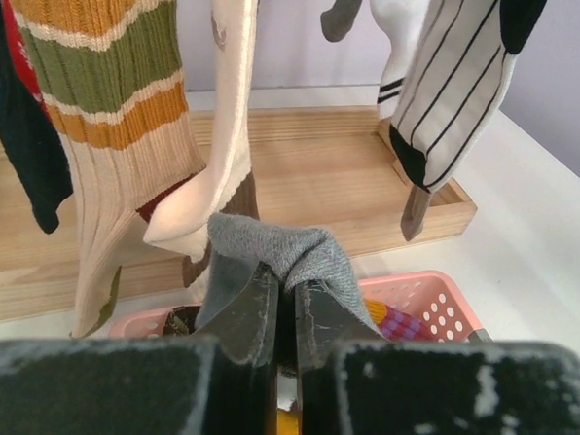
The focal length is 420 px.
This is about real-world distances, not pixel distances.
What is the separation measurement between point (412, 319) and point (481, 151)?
0.439 metres

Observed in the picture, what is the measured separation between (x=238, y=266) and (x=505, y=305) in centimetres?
45.0

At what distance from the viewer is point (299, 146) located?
62.1cm

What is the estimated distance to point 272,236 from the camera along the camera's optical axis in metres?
0.122

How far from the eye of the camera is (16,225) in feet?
1.440

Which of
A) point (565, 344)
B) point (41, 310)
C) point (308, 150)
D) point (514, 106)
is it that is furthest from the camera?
point (514, 106)

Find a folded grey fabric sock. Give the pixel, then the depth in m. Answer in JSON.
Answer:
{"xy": [291, 246], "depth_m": 0.117}

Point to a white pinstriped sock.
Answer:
(453, 86)

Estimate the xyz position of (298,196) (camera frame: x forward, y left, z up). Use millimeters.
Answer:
(547, -11, 28)

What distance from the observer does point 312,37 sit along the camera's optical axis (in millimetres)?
720

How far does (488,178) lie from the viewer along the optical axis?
2.164ft

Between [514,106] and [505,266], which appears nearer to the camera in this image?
[505,266]

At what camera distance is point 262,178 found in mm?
556

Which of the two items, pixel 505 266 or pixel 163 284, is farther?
pixel 505 266

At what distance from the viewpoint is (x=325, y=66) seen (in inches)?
30.35

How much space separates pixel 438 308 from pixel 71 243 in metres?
0.374

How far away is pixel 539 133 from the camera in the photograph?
0.814 m

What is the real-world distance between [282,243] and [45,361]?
0.087m

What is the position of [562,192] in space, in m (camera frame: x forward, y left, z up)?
(0.672, -0.444, 0.041)
